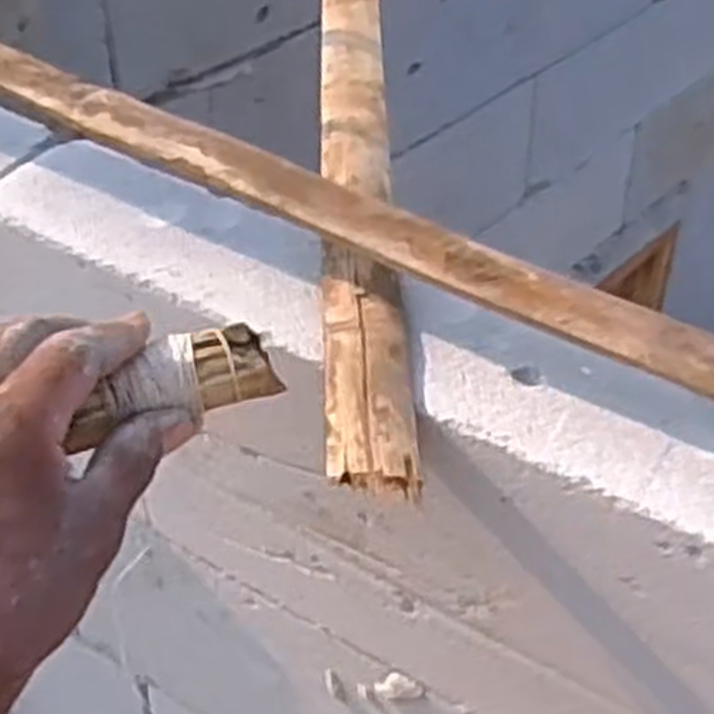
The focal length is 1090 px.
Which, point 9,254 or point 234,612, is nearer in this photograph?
point 9,254

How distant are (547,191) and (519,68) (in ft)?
0.919

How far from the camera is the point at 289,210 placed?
1.558 ft

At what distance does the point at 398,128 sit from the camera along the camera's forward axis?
1.335 metres

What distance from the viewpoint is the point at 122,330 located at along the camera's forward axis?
394 mm

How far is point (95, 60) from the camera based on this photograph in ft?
2.982

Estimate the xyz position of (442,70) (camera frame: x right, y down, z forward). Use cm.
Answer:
(10.4, -34.9, 131.0)

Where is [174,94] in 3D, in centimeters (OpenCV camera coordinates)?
(-17.0, -24.6, 101.0)

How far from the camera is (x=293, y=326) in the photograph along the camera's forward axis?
0.479 metres

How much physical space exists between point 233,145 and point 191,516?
0.222 m

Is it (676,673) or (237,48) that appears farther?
(237,48)

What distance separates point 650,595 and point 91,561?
213 millimetres

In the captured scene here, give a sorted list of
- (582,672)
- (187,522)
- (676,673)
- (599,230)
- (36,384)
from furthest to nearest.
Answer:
(599,230) → (187,522) → (582,672) → (676,673) → (36,384)

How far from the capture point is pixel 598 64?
1.612m

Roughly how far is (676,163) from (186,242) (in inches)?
66.75

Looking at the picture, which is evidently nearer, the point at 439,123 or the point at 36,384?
the point at 36,384

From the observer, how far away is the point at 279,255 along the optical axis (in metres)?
0.514

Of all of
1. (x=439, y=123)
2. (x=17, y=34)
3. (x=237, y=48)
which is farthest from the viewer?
(x=439, y=123)

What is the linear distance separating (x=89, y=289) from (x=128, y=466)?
168 millimetres

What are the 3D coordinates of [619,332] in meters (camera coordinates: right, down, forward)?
(0.100, -0.010, 0.416)

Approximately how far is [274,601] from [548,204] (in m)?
1.154

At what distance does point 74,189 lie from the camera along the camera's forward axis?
56.3cm

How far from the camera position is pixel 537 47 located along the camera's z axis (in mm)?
1407
